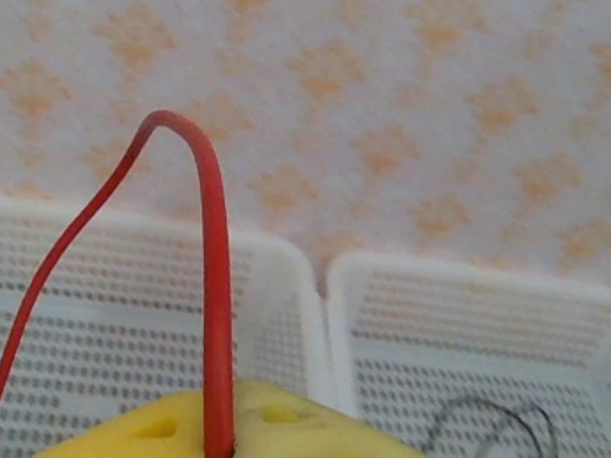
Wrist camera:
Q1. What's the distance to the point at [532, 388] from the camera position (centimeters)?
A1. 73.5

Q2. Not the pixel distance, the real one: how far is the point at [64, 179] from the point at [121, 94] (centimeters)?
A2. 10.5

Q3. Estimate depth: the point at [121, 94]. Report lengths in centimeters.
A3. 51.8

Q4. So how far away from us is the point at [323, 398] in this picture (centimeters)?
A4. 53.6

Q5. What is the true 3D distance from the point at [323, 398] to the point at [427, 142] (centimeters)?
A5. 21.8

Q6. Is the point at [7, 297] or the point at [186, 18] the nearer one?
A6. point at [186, 18]

